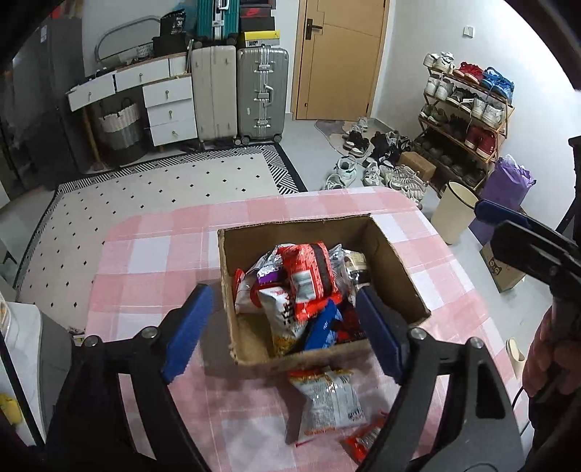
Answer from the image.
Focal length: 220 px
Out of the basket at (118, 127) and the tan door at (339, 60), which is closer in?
The basket is closer.
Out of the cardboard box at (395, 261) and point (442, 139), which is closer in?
The cardboard box at (395, 261) is closer.
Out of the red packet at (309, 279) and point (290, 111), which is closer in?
The red packet at (309, 279) is closer.
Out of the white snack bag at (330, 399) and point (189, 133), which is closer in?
The white snack bag at (330, 399) is closer.
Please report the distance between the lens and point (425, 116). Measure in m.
I'd estimate 1.380 m.
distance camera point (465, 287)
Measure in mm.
Its depth is about 358 mm.
